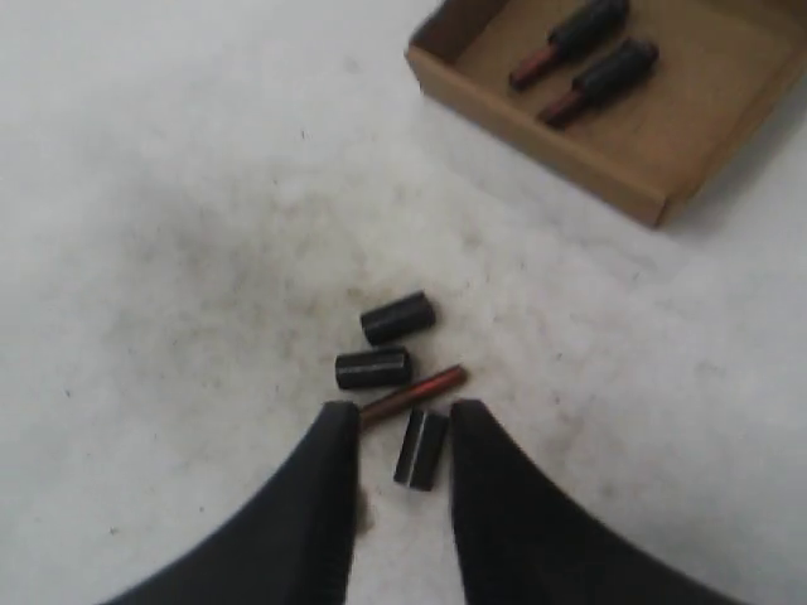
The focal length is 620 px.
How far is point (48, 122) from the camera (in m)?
0.402
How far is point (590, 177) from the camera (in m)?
0.290
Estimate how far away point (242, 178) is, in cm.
35.7
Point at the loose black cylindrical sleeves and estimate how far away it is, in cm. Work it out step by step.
Pixel: (373, 368)
Edge pixels: (335, 371), (413, 366)
Size in the image = √((413 − 335)² + (371 − 366)²) = 78 px
True size ≈ 3.7 cm
Depth = focal length × true size ÷ size in the image = 620 × 3.7 ÷ 78 = 29.4 cm
